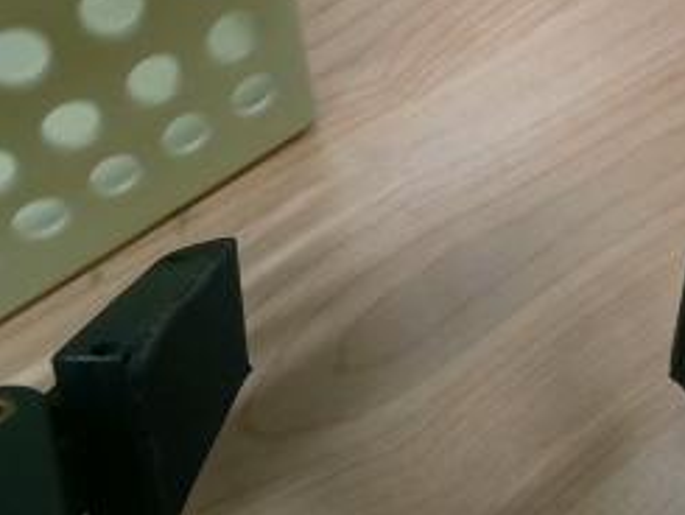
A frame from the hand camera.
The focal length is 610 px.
Give an estimate of the distance between the surface at (471, 65) and the surface at (669, 65). 49 millimetres
From where the camera sits, does the surface at (219, 412) lie nearer than the surface at (440, 194)? yes
Is the distance from the camera to the surface at (669, 65) greater than the distance to the surface at (535, 496)? yes
Report the depth value at the surface at (582, 121). 139 millimetres
